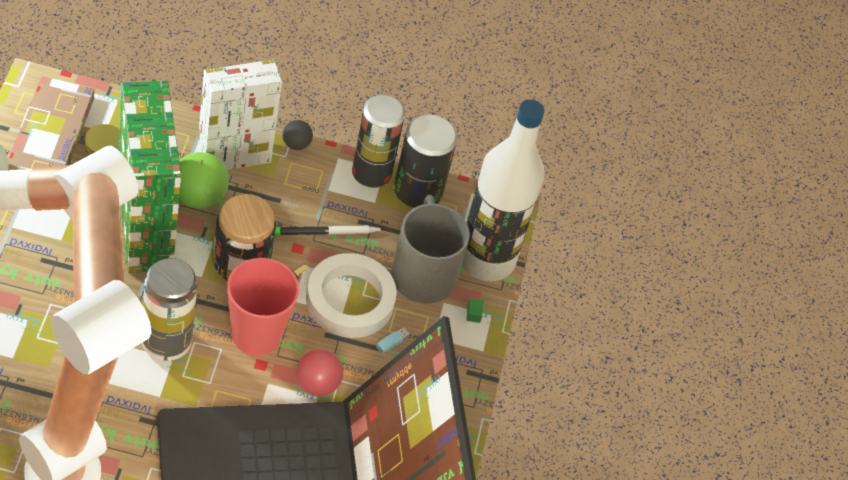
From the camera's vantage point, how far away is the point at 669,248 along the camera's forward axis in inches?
147.91

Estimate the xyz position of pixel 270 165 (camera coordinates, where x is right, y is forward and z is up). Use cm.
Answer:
(-20.0, 257.6, 9.7)

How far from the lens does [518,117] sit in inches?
90.75

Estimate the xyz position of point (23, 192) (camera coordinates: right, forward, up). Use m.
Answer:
(-0.449, 2.217, 0.053)

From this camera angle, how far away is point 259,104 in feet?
8.102

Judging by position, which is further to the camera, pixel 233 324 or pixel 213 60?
pixel 213 60

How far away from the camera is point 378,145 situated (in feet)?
8.211

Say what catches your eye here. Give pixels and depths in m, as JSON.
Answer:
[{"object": "cup", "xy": [260, 298], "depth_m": 2.413}, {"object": "cap", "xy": [101, 138], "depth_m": 2.540}]

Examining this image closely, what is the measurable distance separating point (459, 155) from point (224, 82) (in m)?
1.418

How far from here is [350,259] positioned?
2.479m

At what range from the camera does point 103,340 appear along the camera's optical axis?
1.879 meters

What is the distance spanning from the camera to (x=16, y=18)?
3.848m

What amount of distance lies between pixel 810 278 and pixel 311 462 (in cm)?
170.0

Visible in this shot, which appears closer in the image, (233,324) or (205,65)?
(233,324)

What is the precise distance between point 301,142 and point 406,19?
146.7 cm

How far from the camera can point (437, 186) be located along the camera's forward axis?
8.315ft

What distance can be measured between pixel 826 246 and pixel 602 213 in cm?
44.2
